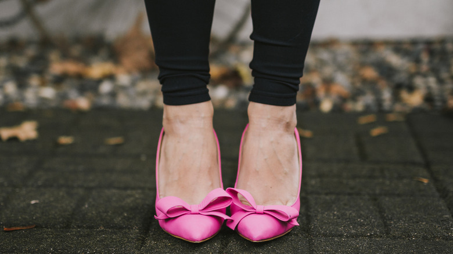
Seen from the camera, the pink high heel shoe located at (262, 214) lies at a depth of 31.5 in.
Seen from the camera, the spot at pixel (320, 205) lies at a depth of 35.7 in.
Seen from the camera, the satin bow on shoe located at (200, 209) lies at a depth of 31.5 in.
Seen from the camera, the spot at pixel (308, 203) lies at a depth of 35.9 in.
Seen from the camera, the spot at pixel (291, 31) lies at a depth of 30.2 in.
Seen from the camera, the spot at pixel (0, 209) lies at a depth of 35.5 in.
